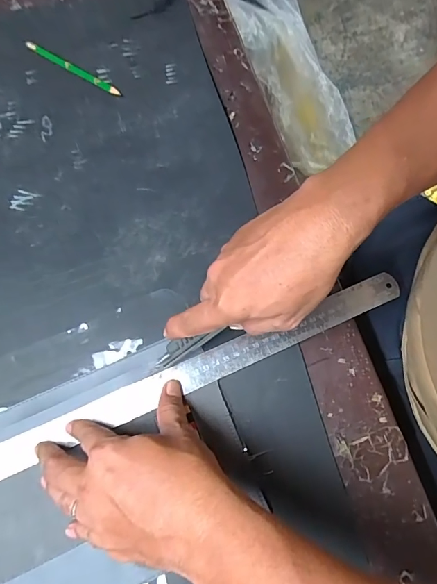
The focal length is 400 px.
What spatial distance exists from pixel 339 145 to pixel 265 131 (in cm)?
89.0

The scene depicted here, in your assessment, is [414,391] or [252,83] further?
[252,83]

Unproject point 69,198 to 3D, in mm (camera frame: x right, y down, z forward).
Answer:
(-150, -98, 436)

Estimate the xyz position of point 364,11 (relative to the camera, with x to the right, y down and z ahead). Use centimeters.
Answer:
(59.3, -112.1, 150.6)

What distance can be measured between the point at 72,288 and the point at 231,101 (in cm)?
27.1

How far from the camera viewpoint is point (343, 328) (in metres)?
0.373

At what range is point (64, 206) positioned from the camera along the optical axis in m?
0.433

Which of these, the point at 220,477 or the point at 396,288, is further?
the point at 396,288

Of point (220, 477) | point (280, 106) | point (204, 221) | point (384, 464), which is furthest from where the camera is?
point (280, 106)

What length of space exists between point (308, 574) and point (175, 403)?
166 mm

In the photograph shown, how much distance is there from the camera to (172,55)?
0.474 m

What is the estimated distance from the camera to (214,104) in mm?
443

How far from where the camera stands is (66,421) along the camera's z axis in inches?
14.54

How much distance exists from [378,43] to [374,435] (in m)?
1.652

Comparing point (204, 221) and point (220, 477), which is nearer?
point (220, 477)

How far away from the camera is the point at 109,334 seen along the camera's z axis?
0.388m

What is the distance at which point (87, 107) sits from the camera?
1.519 feet

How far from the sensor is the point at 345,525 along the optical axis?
1.068 ft

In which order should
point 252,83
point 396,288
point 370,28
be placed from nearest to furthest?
point 396,288
point 252,83
point 370,28

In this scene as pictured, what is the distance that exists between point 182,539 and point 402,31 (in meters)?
1.874

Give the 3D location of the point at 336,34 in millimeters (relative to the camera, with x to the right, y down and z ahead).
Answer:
(467, -1001, 1480)

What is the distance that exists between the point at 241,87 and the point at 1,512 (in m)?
0.479

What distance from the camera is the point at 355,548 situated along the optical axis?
1.051ft
